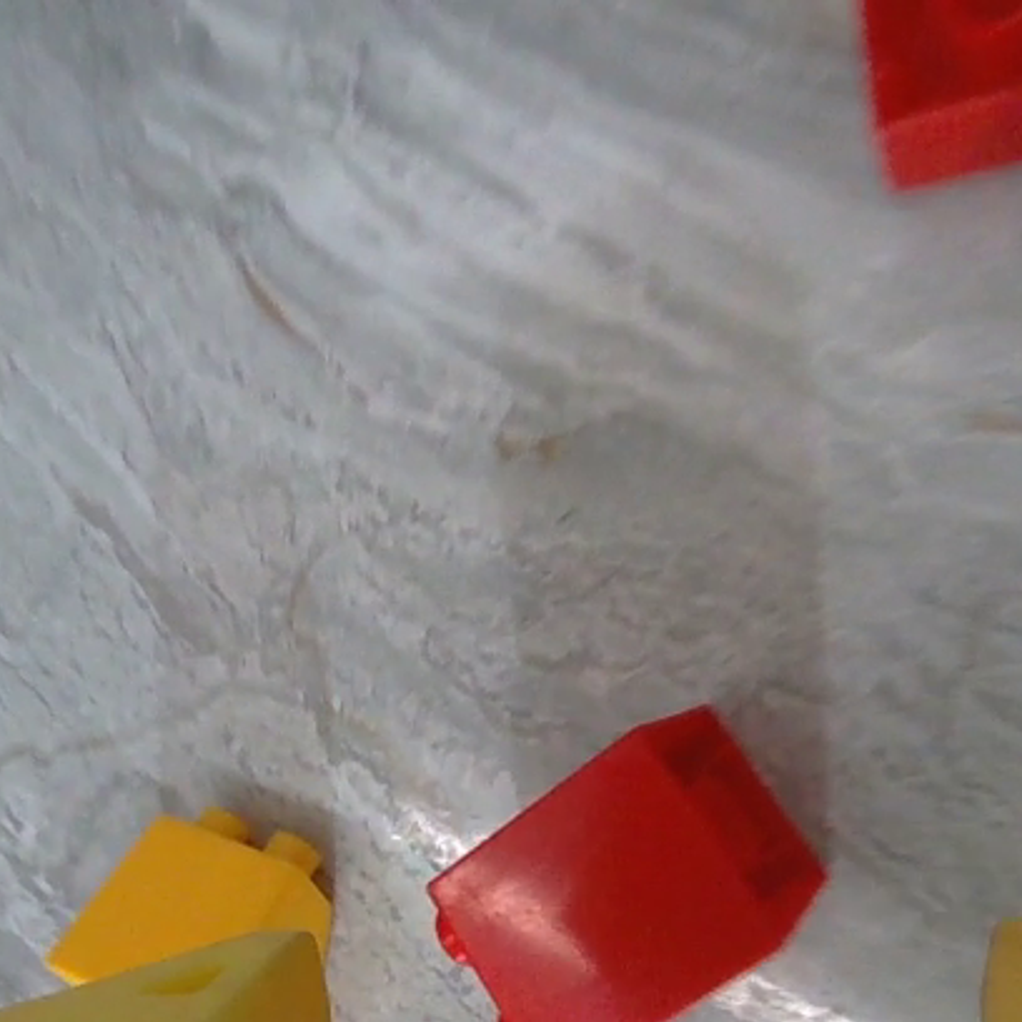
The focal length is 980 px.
Reading the picture like a line of English text, which of the orange-yellow plastic brick near <191, 898> or the glossy red plastic toy brick near <629, 887> would you reach first? Answer: the orange-yellow plastic brick
Splitting the image with a vertical line between the glossy red plastic toy brick near <629, 887> and the orange-yellow plastic brick near <191, 898>, is the glossy red plastic toy brick near <629, 887> in the right or left part? Answer: right
